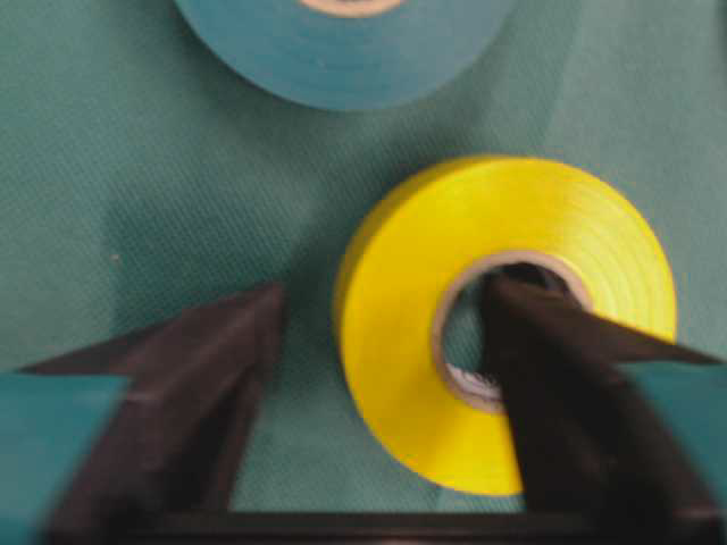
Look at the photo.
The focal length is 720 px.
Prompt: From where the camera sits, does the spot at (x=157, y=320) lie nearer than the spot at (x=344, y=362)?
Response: yes

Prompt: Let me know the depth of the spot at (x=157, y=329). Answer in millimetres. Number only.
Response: 125

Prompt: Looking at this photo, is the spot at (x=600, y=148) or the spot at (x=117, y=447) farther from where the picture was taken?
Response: spot at (x=600, y=148)

